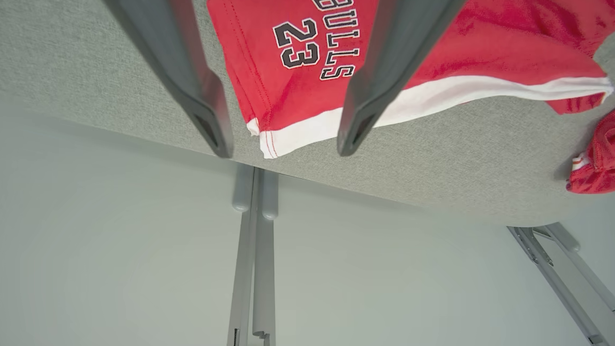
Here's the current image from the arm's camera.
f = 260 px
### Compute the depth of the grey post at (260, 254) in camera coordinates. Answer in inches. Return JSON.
{"estimate_in": 20.7}

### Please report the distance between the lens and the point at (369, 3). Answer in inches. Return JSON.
{"estimate_in": 7.2}

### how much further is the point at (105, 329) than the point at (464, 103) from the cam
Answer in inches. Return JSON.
{"estimate_in": 2.9}

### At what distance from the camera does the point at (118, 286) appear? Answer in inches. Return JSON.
{"estimate_in": 15.0}

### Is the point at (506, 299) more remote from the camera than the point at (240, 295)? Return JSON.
{"estimate": true}

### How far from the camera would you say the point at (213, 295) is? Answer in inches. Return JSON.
{"estimate_in": 17.0}

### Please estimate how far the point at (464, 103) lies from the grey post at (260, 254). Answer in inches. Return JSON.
{"estimate_in": 16.9}

